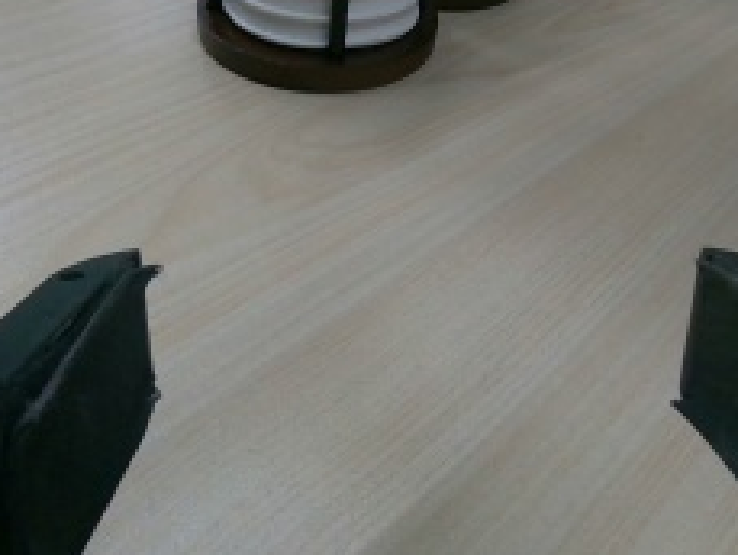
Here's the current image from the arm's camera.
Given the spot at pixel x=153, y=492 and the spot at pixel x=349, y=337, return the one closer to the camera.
The spot at pixel x=153, y=492
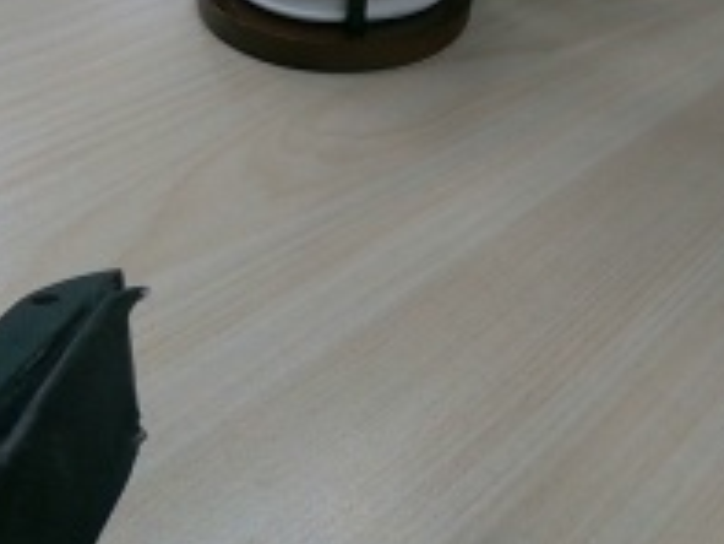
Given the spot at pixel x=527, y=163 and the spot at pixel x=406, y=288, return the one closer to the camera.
The spot at pixel x=406, y=288
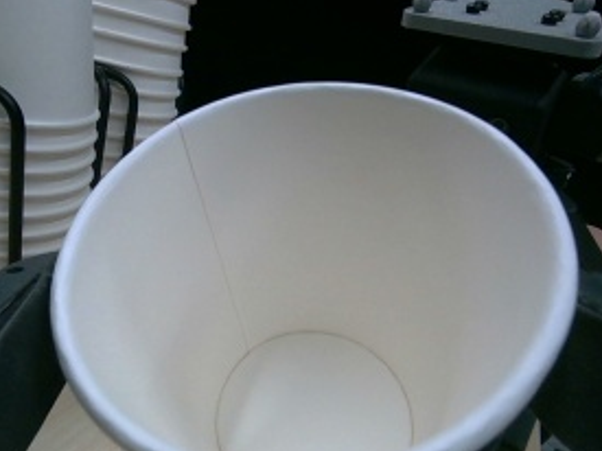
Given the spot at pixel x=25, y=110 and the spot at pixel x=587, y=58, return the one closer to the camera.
The spot at pixel x=587, y=58
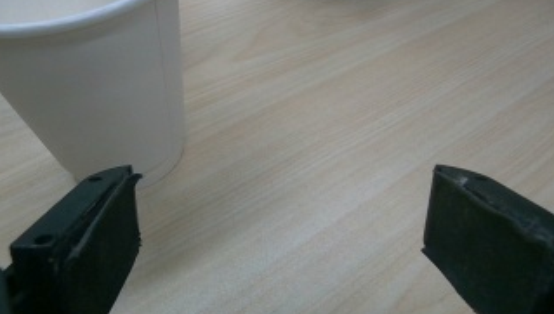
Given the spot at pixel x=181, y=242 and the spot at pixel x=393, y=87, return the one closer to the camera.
The spot at pixel x=181, y=242
